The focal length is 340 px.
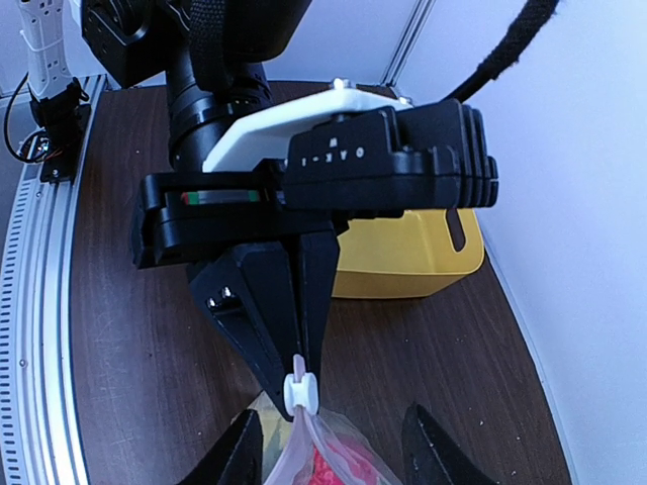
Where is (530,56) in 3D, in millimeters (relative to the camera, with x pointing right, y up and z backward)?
(363, 332, -482)

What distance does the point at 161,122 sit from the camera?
22.43 inches

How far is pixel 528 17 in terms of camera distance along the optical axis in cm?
5.5

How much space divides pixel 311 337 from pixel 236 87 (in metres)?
0.117

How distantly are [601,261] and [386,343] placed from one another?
0.366 meters

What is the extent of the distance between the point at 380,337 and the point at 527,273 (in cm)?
31.5

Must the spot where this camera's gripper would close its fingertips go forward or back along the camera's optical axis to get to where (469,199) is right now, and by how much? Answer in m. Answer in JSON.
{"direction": "back", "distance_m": 0.025}

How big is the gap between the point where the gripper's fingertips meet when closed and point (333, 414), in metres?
0.349

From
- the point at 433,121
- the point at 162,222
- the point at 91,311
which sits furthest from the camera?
the point at 91,311

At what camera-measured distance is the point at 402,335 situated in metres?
0.481

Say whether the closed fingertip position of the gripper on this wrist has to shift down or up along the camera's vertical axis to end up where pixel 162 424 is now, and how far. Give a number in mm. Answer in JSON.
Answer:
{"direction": "down", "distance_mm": 165}

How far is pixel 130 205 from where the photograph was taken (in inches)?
18.50

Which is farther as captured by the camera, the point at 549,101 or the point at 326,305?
the point at 549,101

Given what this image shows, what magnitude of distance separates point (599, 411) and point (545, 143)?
47.3 cm

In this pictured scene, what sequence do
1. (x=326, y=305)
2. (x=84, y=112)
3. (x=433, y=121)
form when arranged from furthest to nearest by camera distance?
(x=84, y=112) > (x=326, y=305) > (x=433, y=121)

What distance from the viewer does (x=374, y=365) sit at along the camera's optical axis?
0.449 metres

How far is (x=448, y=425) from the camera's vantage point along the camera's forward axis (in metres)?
0.424

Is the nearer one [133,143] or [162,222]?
[162,222]

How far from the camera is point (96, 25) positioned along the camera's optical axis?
0.454 ft

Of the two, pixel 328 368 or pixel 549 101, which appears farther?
pixel 549 101

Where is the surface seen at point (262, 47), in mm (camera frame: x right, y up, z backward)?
(-28, 80, -126)

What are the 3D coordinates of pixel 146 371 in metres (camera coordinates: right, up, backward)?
(-0.226, -0.162, -0.362)

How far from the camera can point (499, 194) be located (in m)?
0.602

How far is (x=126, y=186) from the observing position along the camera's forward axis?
48.4 cm

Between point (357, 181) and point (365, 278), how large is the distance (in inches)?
13.19

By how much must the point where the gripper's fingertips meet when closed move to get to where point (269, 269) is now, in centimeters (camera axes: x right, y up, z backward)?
(-2.3, 4.4, -2.9)

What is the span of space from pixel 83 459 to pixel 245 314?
0.367m
